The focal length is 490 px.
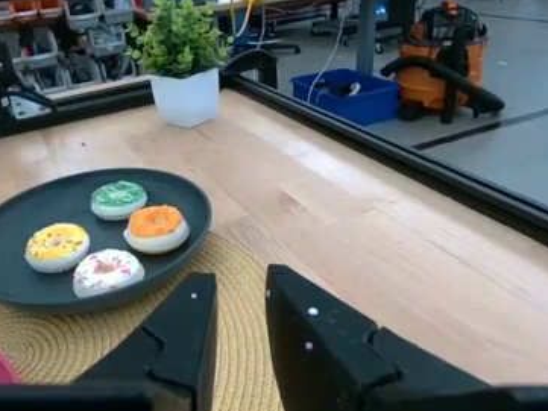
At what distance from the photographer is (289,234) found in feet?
1.326

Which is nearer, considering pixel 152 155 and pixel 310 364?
pixel 310 364

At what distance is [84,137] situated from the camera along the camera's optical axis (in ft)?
2.002

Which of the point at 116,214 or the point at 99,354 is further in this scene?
the point at 116,214

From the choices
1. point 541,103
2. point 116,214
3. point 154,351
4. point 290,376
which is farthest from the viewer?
point 541,103

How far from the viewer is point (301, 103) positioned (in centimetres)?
65.3

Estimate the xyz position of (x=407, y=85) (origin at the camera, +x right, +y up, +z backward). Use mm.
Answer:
(709, 652, -2810)

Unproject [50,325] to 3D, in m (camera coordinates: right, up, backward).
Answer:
(-0.146, -0.079, -0.304)

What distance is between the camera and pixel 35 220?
0.398 m

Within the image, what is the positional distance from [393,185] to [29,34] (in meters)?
1.993

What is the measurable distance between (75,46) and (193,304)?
2.270 metres

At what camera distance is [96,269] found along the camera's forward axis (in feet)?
1.068

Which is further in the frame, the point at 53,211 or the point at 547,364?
the point at 53,211

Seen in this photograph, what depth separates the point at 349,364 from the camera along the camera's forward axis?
66 mm

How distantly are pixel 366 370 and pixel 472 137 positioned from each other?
2754mm

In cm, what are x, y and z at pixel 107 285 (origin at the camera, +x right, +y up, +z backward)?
(-11.0, -5.3, -31.3)

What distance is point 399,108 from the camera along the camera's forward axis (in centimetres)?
290.1

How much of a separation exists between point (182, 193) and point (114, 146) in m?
0.203

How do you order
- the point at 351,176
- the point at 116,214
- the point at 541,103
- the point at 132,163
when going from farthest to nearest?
1. the point at 541,103
2. the point at 132,163
3. the point at 351,176
4. the point at 116,214

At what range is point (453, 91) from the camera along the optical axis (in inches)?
107.39

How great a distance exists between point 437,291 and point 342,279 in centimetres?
6.0

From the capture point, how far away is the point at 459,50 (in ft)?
8.713

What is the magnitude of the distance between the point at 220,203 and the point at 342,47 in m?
3.554
